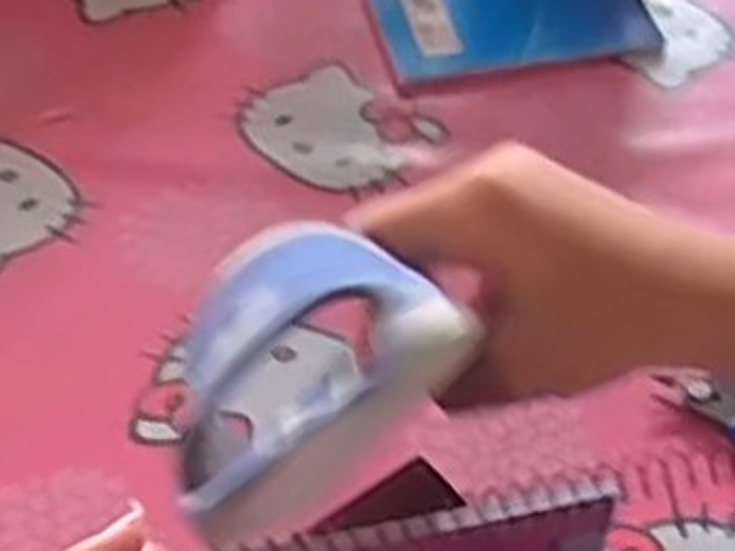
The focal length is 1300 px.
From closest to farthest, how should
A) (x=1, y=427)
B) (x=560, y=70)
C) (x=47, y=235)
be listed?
(x=1, y=427)
(x=47, y=235)
(x=560, y=70)

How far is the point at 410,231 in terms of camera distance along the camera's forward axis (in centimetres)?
37.2

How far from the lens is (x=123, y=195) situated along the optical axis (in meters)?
0.560

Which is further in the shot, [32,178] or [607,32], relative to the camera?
[607,32]

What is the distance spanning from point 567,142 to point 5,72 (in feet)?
0.838

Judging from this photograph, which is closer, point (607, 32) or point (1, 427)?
point (1, 427)

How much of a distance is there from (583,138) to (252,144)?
14.9 cm

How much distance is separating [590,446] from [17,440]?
0.207 meters

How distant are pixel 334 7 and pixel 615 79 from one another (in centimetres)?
14.1

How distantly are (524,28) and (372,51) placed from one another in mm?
75

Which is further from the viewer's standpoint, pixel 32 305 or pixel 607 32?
pixel 607 32

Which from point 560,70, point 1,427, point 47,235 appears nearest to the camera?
point 1,427

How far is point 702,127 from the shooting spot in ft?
1.938

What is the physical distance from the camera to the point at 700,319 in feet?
1.173

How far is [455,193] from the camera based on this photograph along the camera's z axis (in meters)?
0.367

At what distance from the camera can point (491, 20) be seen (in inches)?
24.89

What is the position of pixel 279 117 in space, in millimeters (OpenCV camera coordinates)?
(-39, -70, 589)

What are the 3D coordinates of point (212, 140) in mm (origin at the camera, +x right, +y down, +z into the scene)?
(-68, -59, 581)

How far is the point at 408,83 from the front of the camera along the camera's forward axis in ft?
1.984

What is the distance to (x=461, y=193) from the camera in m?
0.366

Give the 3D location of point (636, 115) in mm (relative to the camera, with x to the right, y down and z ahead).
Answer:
(124, -74, 595)

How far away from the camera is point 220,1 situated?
2.122 ft

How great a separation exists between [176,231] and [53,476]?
12.4 cm
